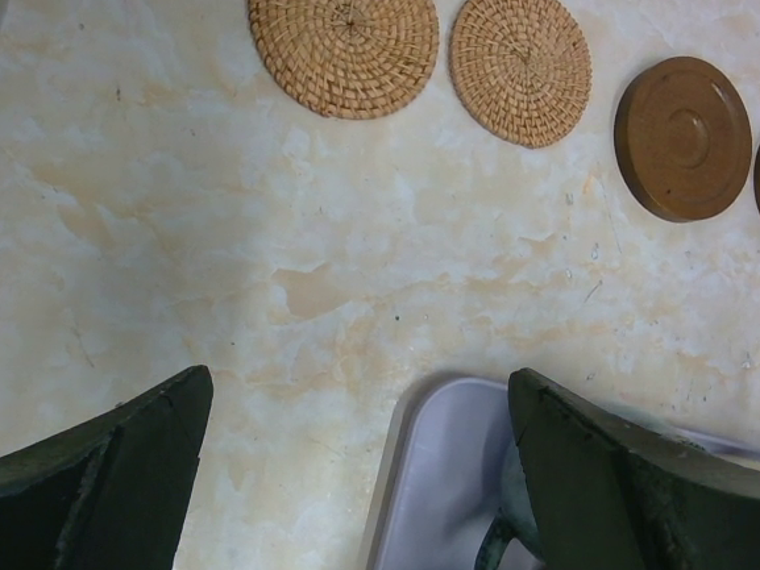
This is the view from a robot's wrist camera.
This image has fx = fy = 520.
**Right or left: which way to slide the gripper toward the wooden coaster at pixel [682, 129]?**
Right, that's it.

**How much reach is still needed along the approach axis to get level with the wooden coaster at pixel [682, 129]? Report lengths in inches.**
9 in or so.

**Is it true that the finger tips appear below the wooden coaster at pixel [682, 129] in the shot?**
Yes.

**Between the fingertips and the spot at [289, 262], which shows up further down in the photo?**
The fingertips are further down in the photo.

